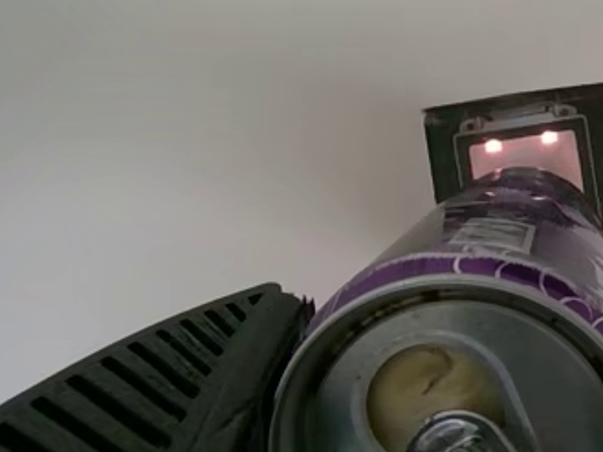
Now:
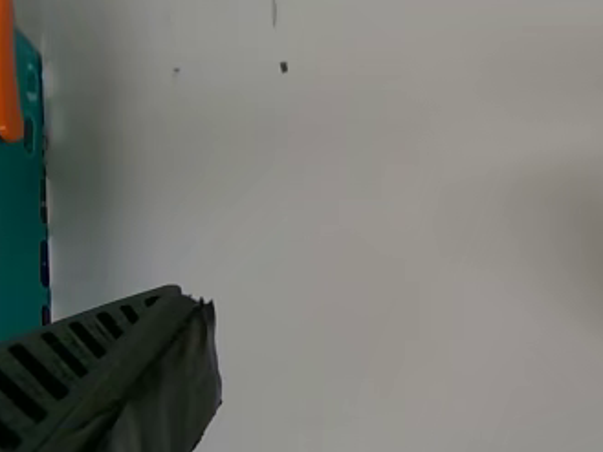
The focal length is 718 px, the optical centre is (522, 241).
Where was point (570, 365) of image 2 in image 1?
[290, 233]
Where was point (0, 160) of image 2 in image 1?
out of view
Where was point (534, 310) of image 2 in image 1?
[240, 158]
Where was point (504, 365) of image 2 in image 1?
[201, 234]
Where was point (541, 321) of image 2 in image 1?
[250, 173]
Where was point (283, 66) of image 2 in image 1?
out of view
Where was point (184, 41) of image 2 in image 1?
out of view
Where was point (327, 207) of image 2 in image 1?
out of view
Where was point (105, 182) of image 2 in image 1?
out of view
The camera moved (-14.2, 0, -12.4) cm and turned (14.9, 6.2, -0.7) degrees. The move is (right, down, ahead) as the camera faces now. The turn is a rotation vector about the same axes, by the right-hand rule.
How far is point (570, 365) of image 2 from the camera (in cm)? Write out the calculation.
In image 1: (290, 233)
Lens distortion: small
Without the rotation = (290, 233) rotated by (-14.9, -6.2, 0.7) degrees = (190, 424)
Disparity in x = 190 - 570 = -380 px
Pixels from centre = 190 - 522 = -332 px
Depth = (focal length * move right - pixels from centre * move ahead) / disparity = (718 * (-14.2) - (-332) * (-12.4)) / (-380) = (-10195.6 - 4116.8) / (-380) = -14312.4 / (-380) = 37.7 cm
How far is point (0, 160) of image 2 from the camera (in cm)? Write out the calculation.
In image 1: out of view, so can't triangulate
Depth ≈ 32.0 cm
